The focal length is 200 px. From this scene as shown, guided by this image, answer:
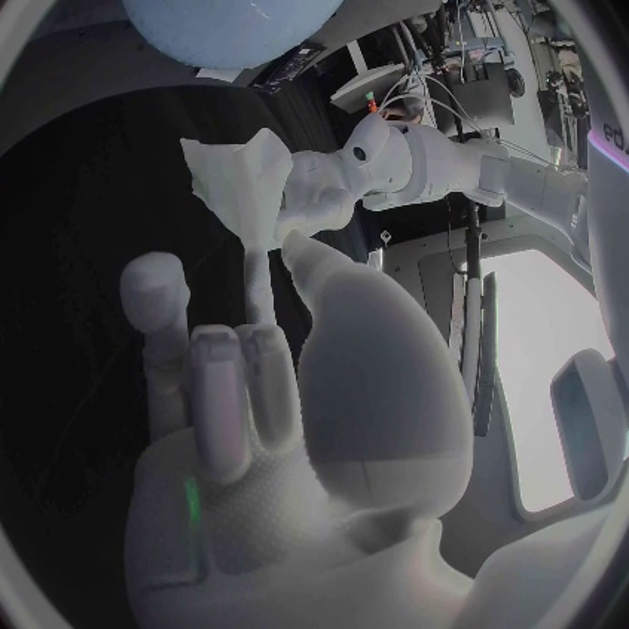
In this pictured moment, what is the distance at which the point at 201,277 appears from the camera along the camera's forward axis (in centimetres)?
57.0

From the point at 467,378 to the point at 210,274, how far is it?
800 mm

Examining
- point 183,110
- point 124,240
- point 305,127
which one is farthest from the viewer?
point 305,127

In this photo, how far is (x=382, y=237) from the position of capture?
2.822 meters

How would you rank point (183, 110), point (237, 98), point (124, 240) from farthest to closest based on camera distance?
point (237, 98) > point (183, 110) > point (124, 240)

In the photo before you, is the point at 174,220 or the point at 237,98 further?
the point at 237,98

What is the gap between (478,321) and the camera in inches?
18.14

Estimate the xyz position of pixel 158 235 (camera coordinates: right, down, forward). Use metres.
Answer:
(-0.436, -0.177, 0.439)

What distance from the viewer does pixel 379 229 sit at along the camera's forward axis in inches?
111.00

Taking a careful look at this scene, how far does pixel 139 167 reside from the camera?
36.9 cm

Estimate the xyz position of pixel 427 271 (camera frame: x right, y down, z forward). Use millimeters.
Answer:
(1343, -398, 2155)

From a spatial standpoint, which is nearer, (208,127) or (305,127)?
(208,127)

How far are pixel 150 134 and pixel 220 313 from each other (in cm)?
53.8

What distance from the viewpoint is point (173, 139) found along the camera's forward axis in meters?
0.460

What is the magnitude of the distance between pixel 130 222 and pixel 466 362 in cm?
93.9

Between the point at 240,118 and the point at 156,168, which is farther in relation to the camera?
the point at 240,118

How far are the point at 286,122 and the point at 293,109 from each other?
0.269m

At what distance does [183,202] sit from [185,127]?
0.259 metres

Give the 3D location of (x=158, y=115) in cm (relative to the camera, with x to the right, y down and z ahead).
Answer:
(-50.1, -52.4, 39.8)

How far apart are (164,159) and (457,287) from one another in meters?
0.955

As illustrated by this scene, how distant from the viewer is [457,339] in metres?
0.474

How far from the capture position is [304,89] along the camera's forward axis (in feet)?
5.017

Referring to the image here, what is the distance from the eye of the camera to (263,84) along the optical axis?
0.417 m
